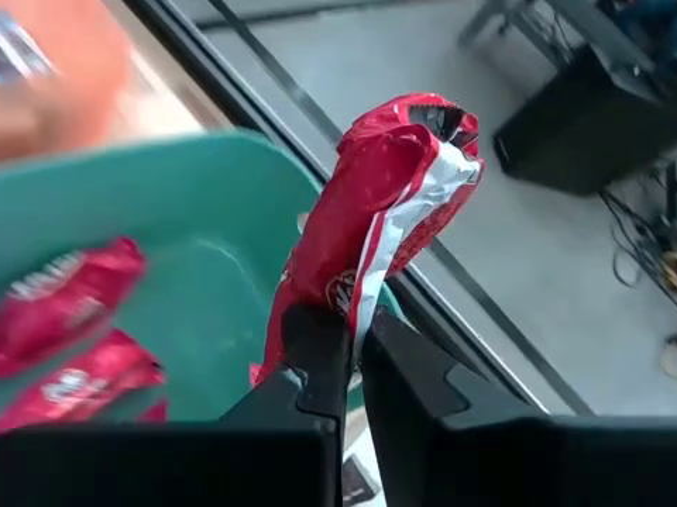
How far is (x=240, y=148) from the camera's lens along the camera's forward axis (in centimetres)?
22.9

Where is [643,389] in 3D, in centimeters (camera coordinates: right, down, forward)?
(120.0, 53.6, 185.5)

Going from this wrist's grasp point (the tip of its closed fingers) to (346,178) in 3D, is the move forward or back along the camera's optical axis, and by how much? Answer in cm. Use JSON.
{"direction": "back", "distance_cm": 1.8}

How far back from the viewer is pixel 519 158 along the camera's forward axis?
2.098 m

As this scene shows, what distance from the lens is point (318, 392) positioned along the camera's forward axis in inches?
2.58

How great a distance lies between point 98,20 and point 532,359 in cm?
170.9

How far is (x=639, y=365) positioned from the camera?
1.920m

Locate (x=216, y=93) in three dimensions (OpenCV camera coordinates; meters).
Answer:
(-0.090, -0.118, 0.335)

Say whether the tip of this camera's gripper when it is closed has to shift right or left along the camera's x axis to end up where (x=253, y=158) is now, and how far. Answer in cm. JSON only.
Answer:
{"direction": "left", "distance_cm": 4.9}

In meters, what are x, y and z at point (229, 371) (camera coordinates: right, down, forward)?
(-0.058, 0.062, 0.240)

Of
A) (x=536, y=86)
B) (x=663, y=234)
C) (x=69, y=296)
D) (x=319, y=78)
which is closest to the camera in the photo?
(x=69, y=296)

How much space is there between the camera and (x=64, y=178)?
179 mm

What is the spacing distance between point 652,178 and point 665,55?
0.702 m

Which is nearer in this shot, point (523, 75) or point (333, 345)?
point (333, 345)

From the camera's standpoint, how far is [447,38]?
8.648ft

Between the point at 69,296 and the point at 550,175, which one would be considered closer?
the point at 69,296

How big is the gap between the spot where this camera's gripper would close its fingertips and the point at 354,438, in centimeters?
15.1

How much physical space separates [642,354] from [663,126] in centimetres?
96.4

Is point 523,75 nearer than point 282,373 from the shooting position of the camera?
No

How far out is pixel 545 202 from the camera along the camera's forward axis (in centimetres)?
221.6

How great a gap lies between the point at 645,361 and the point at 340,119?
1604mm

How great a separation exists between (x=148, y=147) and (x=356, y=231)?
142mm

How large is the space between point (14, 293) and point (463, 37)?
9.789ft

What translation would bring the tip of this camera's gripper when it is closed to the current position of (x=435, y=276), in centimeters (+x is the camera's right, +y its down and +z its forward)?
(33.4, 6.4, 154.3)

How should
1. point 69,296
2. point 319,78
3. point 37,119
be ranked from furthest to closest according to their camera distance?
point 319,78
point 37,119
point 69,296

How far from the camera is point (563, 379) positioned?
1674 mm

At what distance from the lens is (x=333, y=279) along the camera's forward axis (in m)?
0.097
